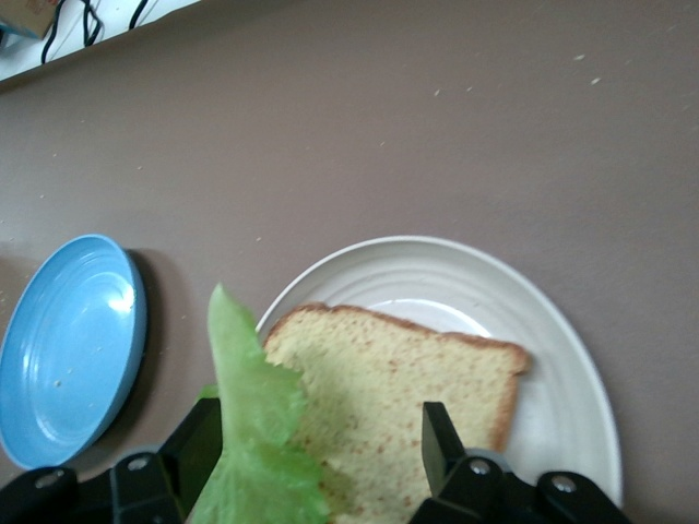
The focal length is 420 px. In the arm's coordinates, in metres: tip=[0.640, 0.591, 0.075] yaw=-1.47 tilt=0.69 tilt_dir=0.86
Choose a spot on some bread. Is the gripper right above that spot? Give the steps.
Bread: pixel (372, 365)
Where the gripper would land: (385, 418)
Error right in the image: about -0.005 m
Error up in the image: about 0.027 m
Image right, in the arm's axes = (cos(yaw), sin(yaw)) = (cos(-1.47), sin(-1.47)) = (0.101, -0.995)
Image up, in the arm's axes = (-sin(yaw), cos(yaw)) = (0.995, 0.101)
Move = error right * image right + error up * image up = -0.005 * (0.101, -0.995) + 0.027 * (0.995, 0.101) = (0.026, 0.008) m
Target = tip + move = (0.640, 0.591) + (0.026, 0.008) = (0.666, 0.599) m
Length of the move = sqrt(0.026^2 + 0.008^2) = 0.027 m
Lined up (within 0.02 m)? 0.027 >= 0.02, so no
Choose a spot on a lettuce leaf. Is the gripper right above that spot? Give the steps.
Lettuce leaf: pixel (263, 480)
Where the gripper would land: (385, 418)
Error right in the image: about -0.029 m
Error up in the image: about -0.023 m
Image right, in the arm's axes = (cos(yaw), sin(yaw)) = (cos(-1.47), sin(-1.47)) = (0.101, -0.995)
Image up, in the arm's axes = (-sin(yaw), cos(yaw)) = (0.995, 0.101)
Move = error right * image right + error up * image up = -0.029 * (0.101, -0.995) + (-0.023) * (0.995, 0.101) = (-0.026, 0.027) m
Target = tip + move = (0.640, 0.591) + (-0.026, 0.027) = (0.614, 0.618) m
Length of the move = sqrt((-0.026)^2 + 0.027^2) = 0.037 m
Lined up (within 0.02 m)? 0.037 >= 0.02, so no
